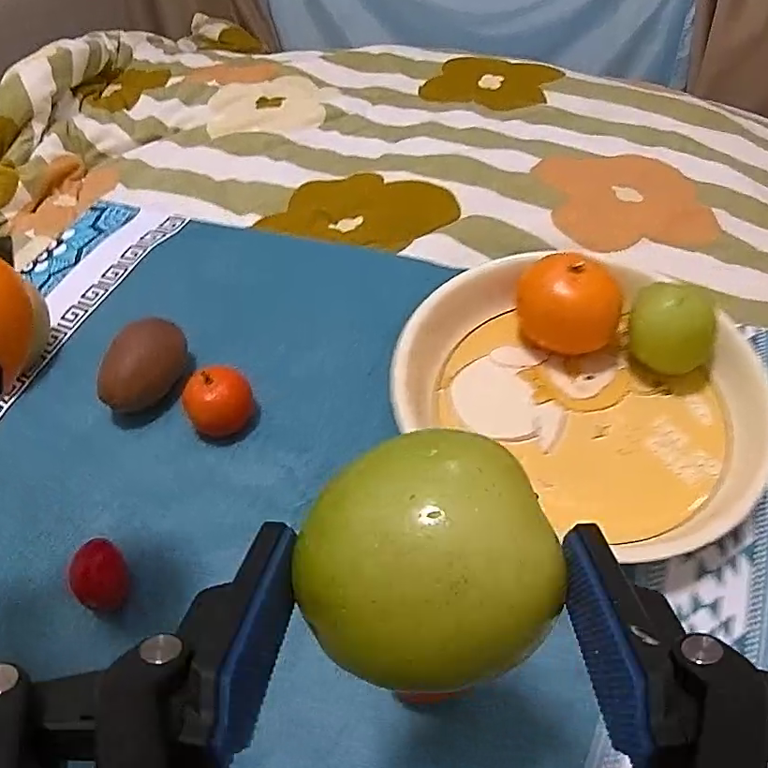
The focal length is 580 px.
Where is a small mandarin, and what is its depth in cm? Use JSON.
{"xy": [217, 400], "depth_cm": 28.2}
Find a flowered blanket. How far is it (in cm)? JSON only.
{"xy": [520, 145], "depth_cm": 87.2}
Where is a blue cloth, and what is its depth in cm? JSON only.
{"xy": [286, 314], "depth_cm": 36.2}
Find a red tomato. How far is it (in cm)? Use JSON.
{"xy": [100, 573], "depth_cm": 22.0}
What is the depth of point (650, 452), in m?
0.277
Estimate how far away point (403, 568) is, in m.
0.094
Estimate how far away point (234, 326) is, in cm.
35.5
